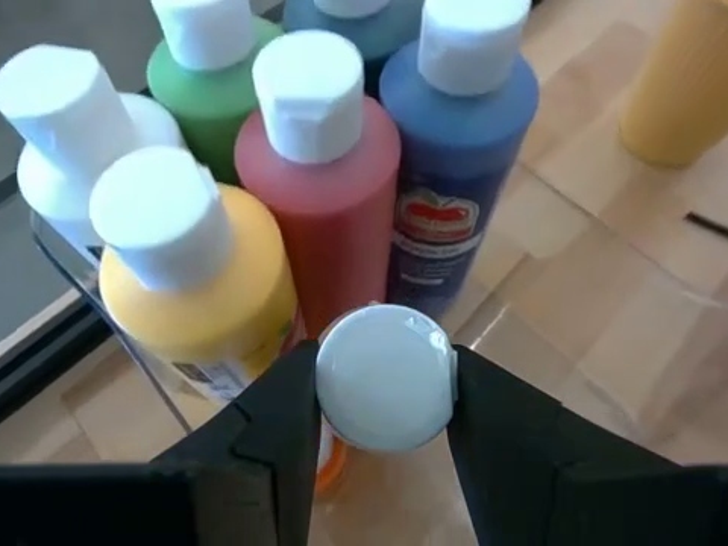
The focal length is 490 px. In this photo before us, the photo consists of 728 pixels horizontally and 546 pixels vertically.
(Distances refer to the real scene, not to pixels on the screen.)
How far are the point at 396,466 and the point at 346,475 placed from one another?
0.024 metres

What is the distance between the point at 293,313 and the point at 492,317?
15.2 centimetres

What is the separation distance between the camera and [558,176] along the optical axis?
31.4 centimetres

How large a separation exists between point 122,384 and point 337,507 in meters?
0.129

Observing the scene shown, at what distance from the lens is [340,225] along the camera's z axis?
0.471 ft

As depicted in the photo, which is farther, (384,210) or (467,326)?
(467,326)

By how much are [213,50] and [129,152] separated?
3.9cm

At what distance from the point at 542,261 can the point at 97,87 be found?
0.240 metres

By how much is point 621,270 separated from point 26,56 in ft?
0.945

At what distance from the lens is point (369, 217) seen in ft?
0.491

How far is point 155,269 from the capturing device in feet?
0.350

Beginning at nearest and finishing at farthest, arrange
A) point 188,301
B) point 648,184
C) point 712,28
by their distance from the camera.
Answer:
point 188,301 → point 712,28 → point 648,184

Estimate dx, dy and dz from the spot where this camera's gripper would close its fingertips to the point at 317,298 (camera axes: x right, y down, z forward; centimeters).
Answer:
(-2.1, -1.1, 7.1)

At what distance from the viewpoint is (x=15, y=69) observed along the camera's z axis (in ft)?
0.398

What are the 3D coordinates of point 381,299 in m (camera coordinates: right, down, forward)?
(0.007, 0.012, 0.221)

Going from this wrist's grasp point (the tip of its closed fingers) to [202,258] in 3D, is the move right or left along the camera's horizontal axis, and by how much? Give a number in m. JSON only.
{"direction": "left", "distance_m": 0.041}

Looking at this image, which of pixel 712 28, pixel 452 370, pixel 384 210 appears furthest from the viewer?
pixel 712 28

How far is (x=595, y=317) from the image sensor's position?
271 mm

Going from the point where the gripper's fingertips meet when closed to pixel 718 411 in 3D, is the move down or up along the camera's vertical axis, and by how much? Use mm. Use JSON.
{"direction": "down", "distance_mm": 48}

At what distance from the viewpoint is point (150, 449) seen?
23.9 cm

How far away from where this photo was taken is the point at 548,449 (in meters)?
0.063

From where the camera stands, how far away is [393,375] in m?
0.089

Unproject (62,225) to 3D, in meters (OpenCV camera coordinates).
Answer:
(-0.088, -0.014, 0.138)

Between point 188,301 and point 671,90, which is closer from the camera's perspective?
point 188,301

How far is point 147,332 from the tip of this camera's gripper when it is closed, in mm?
59

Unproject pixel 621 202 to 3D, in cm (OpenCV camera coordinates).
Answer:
(15.5, -4.3, 30.5)

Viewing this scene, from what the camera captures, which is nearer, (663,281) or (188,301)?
(188,301)
